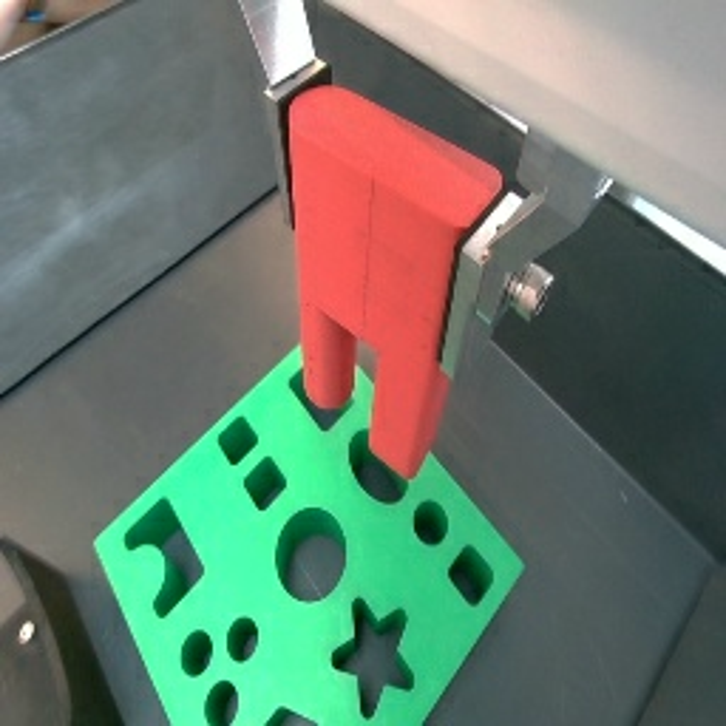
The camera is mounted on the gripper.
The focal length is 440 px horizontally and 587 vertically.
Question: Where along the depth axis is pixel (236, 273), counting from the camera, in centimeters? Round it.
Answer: 52 cm

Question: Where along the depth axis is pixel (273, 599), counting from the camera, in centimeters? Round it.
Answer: 32 cm

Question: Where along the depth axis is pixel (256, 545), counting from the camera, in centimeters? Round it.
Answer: 33 cm

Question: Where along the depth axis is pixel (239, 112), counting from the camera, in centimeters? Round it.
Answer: 61 cm

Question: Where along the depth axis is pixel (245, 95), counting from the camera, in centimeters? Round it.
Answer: 62 cm

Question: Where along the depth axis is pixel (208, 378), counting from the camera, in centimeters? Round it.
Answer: 46 cm

